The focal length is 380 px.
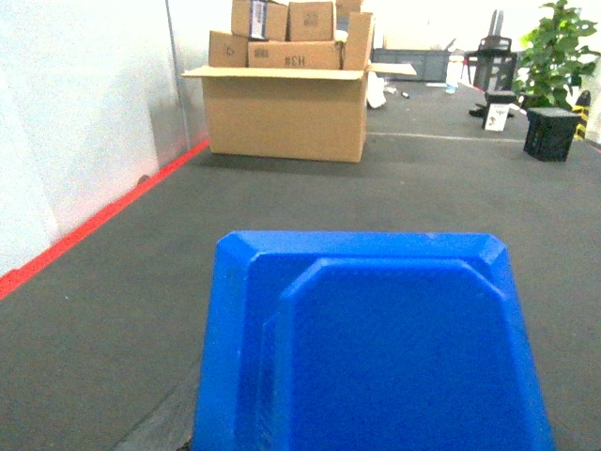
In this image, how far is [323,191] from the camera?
0.927 m

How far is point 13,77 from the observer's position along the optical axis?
622 millimetres

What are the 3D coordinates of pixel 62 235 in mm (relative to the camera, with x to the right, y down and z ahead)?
(-483, 2, 736)

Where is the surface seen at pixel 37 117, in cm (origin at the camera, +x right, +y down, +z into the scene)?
(-48.4, -20.7, 66.8)

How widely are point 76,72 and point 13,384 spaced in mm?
603

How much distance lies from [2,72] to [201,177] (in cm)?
46.8

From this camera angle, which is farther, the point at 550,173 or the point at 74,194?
the point at 550,173

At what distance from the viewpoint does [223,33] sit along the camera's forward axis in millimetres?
1038

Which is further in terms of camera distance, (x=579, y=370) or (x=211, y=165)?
(x=211, y=165)

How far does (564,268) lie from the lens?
64.1 centimetres

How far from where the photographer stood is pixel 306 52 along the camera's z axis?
102.0 centimetres

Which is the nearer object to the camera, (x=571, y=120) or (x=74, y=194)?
(x=74, y=194)

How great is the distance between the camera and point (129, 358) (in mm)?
459

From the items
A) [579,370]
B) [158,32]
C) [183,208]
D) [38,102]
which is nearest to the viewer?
[579,370]

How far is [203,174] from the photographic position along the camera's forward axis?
1.036m

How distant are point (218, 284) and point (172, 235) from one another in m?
0.710

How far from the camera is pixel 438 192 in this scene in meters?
0.937

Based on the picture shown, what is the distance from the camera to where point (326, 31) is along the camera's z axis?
3.323ft

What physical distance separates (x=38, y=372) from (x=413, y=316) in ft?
1.715

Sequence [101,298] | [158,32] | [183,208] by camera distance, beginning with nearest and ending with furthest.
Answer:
[101,298] → [183,208] → [158,32]

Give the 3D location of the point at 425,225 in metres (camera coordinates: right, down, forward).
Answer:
(0.234, -0.017, 0.770)

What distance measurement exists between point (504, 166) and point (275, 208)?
719 mm

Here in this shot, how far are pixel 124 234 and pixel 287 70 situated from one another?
571mm
